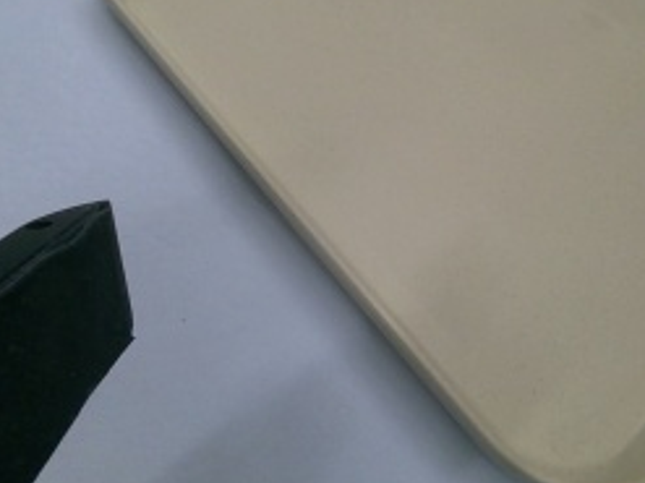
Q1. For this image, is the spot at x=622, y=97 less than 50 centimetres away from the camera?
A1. Yes

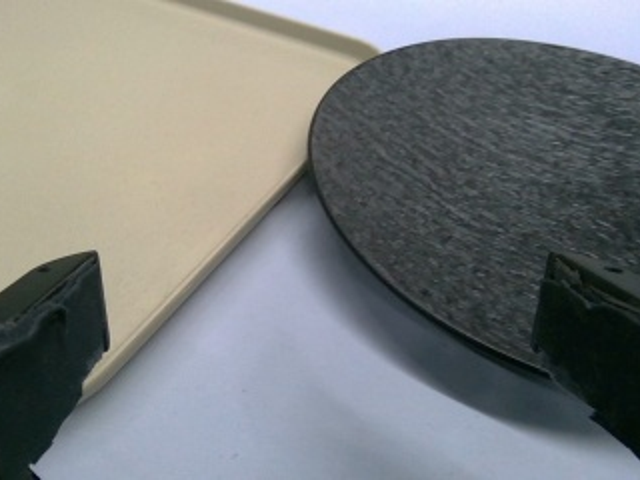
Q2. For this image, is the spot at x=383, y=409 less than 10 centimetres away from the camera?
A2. No

